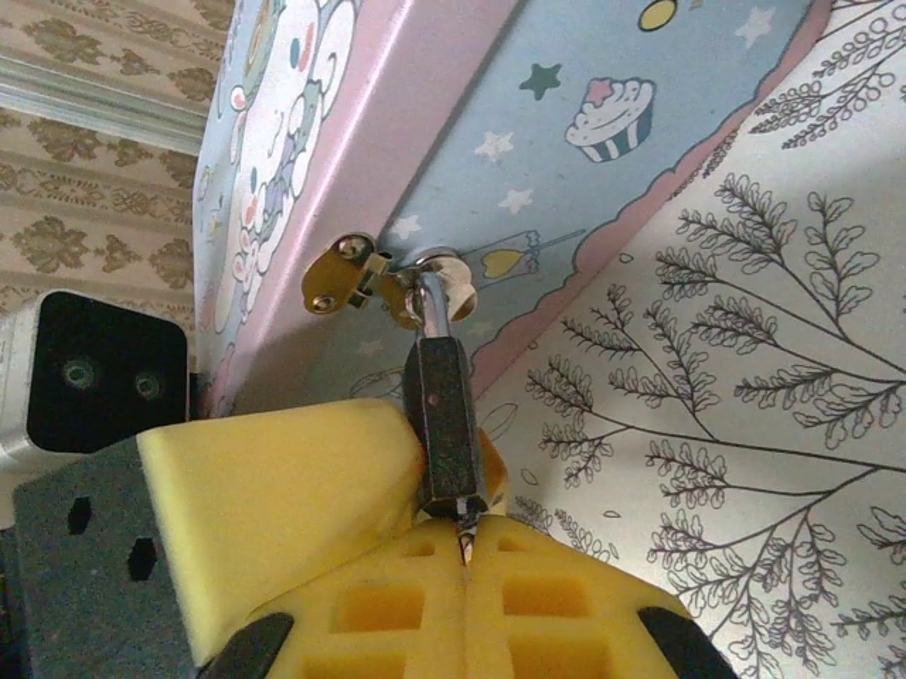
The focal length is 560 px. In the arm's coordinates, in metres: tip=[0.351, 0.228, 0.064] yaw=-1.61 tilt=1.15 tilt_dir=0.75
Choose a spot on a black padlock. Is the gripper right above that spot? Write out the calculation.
Black padlock: pixel (445, 418)
Spot straight below the gripper: (464, 549)
Gap right in the image ≈ 0.006 m, after correcting for the viewing angle (in raw pixels, the point is left of the landing spot)
Gap up in the image ≈ 0.021 m
Image right, in the arm's axes = (cos(yaw), sin(yaw)) = (cos(-1.61), sin(-1.61)) = (-0.039, -0.999)
Image up, in the arm's axes = (-sin(yaw), cos(yaw)) = (0.999, -0.039)
Move = gap right × image right + gap up × image up = 0.006 × (-0.039, -0.999) + 0.021 × (0.999, -0.039) = (0.021, -0.007) m
Target = tip + move = (0.351, 0.228) + (0.021, -0.007) = (0.372, 0.221) m
Length of the move = √(0.021² + (-0.007)²) = 0.022 m
Lined up (within 0.02 m)? 0.022 ≥ 0.02, so no
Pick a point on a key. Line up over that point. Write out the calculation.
Key: pixel (466, 538)
Spot straight below the gripper: (464, 549)
Gap right in the image ≈ 0.010 m
Gap up in the image ≈ 0.003 m
Image right, in the arm's axes = (cos(yaw), sin(yaw)) = (cos(-1.61), sin(-1.61)) = (-0.039, -0.999)
Image up, in the arm's axes = (-sin(yaw), cos(yaw)) = (0.999, -0.039)
Move = gap right × image right + gap up × image up = 0.010 × (-0.039, -0.999) + 0.003 × (0.999, -0.039) = (0.003, -0.010) m
Target = tip + move = (0.351, 0.228) + (0.003, -0.010) = (0.354, 0.218) m
Length of the move = √(0.003² + (-0.010)²) = 0.010 m
Lined up already (within 0.02 m)? 0.010 < 0.02, so yes
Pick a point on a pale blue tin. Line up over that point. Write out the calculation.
Pale blue tin: pixel (566, 154)
Spot straight below the gripper: (464, 549)
Gap right in the image ≈ 0.017 m
Gap up in the image ≈ 0.071 m
Image right, in the arm's axes = (cos(yaw), sin(yaw)) = (cos(-1.61), sin(-1.61)) = (-0.039, -0.999)
Image up, in the arm's axes = (-sin(yaw), cos(yaw)) = (0.999, -0.039)
Move = gap right × image right + gap up × image up = 0.017 × (-0.039, -0.999) + 0.071 × (0.999, -0.039) = (0.070, -0.020) m
Target = tip + move = (0.351, 0.228) + (0.070, -0.020) = (0.421, 0.208) m
Length of the move = √(0.070² + (-0.020)²) = 0.073 m
Lined up already (within 0.02 m)? 0.073 ≥ 0.02, so no
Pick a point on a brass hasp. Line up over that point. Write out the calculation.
Brass hasp: pixel (339, 276)
Spot straight below the gripper: (464, 549)
Gap right in the image ≈ -0.014 m
Gap up in the image ≈ 0.050 m
Image right, in the arm's axes = (cos(yaw), sin(yaw)) = (cos(-1.61), sin(-1.61)) = (-0.039, -0.999)
Image up, in the arm's axes = (-sin(yaw), cos(yaw)) = (0.999, -0.039)
Move = gap right × image right + gap up × image up = -0.014 × (-0.039, -0.999) + 0.050 × (0.999, -0.039) = (0.050, 0.012) m
Target = tip + move = (0.351, 0.228) + (0.050, 0.012) = (0.401, 0.240) m
Length of the move = √(0.050² + 0.012²) = 0.051 m
Lined up already (within 0.02 m)? 0.051 ≥ 0.02, so no
